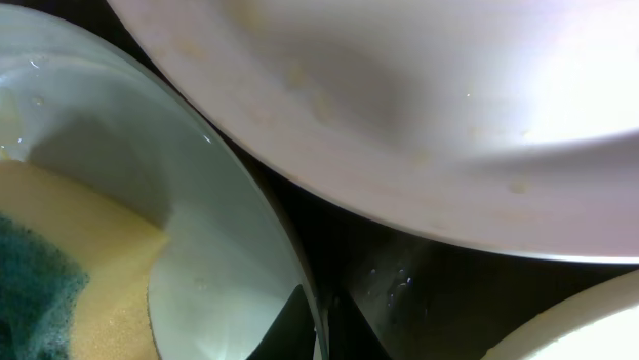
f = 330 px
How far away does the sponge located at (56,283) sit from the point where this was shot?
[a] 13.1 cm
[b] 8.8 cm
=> [b] 8.8 cm
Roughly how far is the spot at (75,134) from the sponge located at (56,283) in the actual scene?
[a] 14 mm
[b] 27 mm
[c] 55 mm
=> [c] 55 mm
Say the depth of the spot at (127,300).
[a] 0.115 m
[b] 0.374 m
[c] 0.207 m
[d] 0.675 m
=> [a] 0.115 m
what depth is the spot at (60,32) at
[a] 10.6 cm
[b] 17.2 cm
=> [a] 10.6 cm
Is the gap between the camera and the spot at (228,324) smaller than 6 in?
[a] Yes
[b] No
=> [a] Yes
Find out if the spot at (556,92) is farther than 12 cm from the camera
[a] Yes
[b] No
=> [b] No
